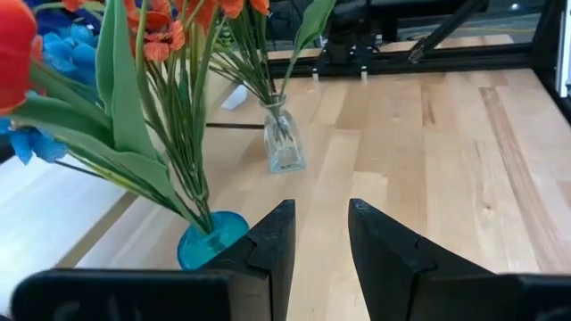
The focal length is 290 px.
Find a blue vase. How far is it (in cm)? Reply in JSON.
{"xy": [201, 248], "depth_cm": 26.5}
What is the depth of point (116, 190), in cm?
24.0
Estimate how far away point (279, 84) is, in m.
0.68
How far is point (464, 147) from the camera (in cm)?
41.2
